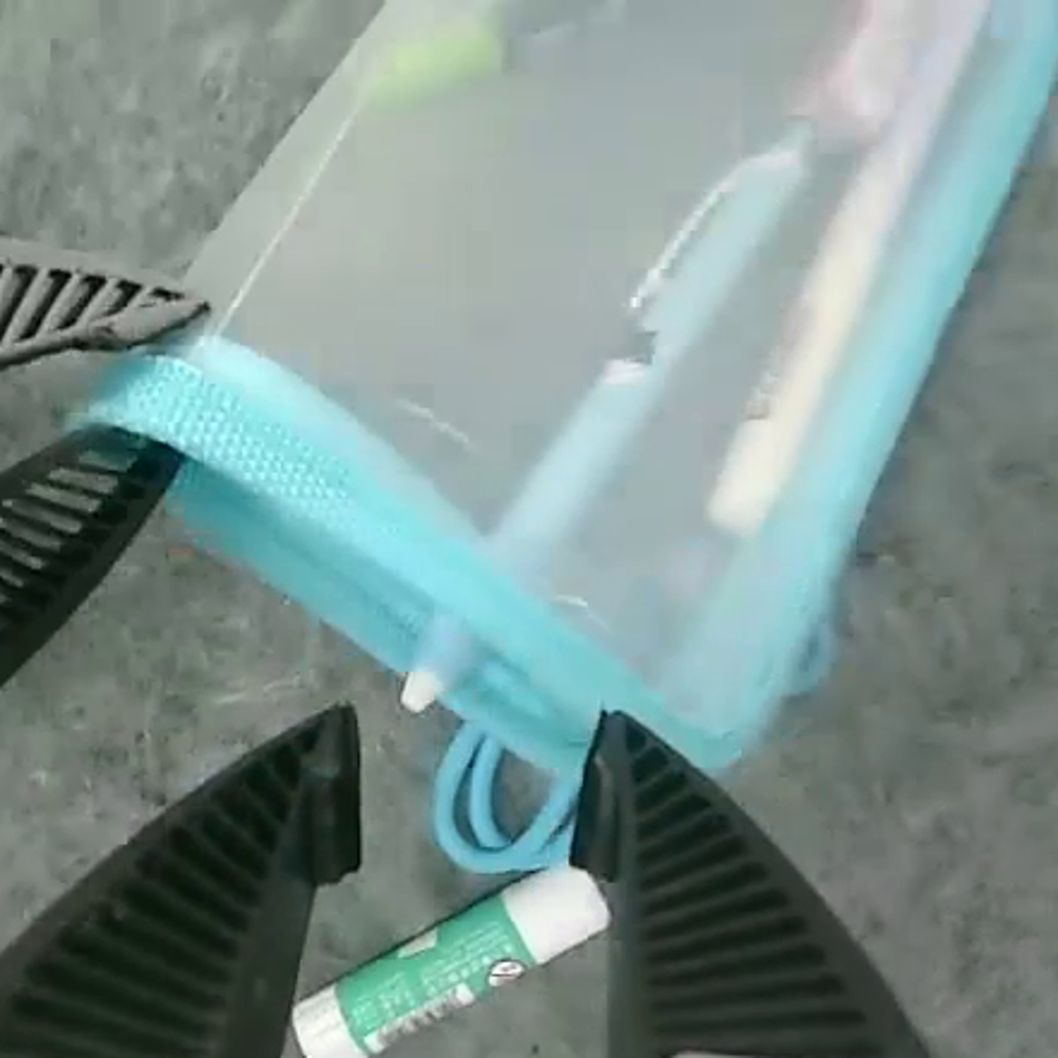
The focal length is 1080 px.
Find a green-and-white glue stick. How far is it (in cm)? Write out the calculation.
Location: (440, 972)
Opposite edges: (427, 928), (469, 1004)
Apparent size = √((469 − 427)² + (1004 − 928)²) = 87 px
Real size ≈ 2.0 cm
Distance from the camera = focal length × real size / apparent size = 1080 × 2.0 / 87 = 24.8 cm
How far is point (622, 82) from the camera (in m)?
0.239
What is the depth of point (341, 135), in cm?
23.6
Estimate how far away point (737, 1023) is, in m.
0.083
